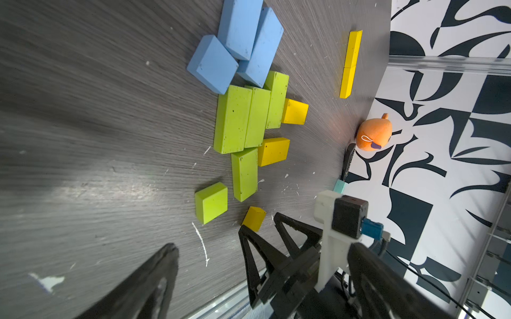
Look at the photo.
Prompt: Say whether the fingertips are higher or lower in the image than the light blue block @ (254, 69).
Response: Lower

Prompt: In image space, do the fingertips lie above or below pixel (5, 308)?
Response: Above

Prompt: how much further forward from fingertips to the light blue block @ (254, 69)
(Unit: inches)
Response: Around 4.9 inches

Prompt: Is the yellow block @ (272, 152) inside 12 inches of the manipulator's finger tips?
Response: Yes

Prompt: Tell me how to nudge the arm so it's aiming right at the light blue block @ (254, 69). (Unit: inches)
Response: Left: 0.2 inches and up: 3.1 inches

